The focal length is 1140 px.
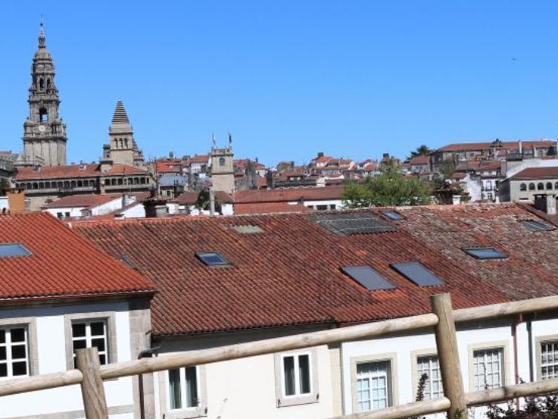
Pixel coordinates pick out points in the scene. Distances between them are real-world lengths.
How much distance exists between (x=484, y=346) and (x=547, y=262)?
616 cm

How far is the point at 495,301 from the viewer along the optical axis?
33.3m

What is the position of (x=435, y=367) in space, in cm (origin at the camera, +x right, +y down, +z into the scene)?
(435, 439, 3147)

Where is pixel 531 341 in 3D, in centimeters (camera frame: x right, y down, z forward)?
(741, 386, 3312)

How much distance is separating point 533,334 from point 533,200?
15467 mm

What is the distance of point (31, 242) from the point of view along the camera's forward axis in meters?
34.2

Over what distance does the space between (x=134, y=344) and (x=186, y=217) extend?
840cm

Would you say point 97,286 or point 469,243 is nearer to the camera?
point 97,286

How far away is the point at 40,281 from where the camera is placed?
3115 cm

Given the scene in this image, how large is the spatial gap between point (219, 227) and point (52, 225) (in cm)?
568

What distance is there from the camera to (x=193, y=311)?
32188 millimetres

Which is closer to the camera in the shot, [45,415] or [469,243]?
[45,415]

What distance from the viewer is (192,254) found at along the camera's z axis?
3574cm

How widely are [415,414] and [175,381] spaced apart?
73.6 ft

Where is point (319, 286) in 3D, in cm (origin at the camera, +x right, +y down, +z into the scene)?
(122, 228, 3388)

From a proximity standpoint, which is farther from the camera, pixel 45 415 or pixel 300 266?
pixel 300 266

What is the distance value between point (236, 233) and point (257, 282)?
4036 millimetres

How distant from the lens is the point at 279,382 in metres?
30.8

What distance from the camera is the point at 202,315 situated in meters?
32.0

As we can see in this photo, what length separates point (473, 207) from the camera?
141 feet

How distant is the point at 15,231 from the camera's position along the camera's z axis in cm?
3506
